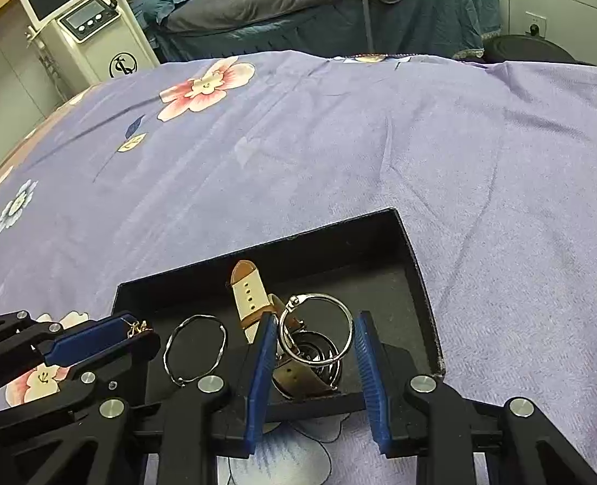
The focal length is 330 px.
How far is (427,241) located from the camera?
0.199 m

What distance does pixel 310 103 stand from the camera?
345 mm

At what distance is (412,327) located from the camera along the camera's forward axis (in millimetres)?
173

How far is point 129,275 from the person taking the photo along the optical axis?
27.2cm

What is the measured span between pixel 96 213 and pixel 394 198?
33.7 cm

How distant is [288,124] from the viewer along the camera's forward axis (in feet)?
1.088

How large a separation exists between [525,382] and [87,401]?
0.195 metres

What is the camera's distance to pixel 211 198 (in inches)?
11.70

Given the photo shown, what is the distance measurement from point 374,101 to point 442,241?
18.5 centimetres

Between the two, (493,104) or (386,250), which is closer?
(386,250)

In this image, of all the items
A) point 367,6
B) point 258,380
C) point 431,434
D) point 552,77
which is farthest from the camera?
point 367,6

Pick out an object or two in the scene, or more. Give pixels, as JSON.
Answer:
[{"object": "silver hinged ring", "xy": [315, 321]}]

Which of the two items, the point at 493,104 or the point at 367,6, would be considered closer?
the point at 493,104

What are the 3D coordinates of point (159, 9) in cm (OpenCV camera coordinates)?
(-71.5, -116.0, 126.7)

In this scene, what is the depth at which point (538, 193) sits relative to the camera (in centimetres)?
18.3

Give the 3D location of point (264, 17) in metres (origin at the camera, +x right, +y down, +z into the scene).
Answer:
(-0.117, -0.714, 0.885)

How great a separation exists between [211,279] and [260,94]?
27.7cm

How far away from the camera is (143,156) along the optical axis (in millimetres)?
389
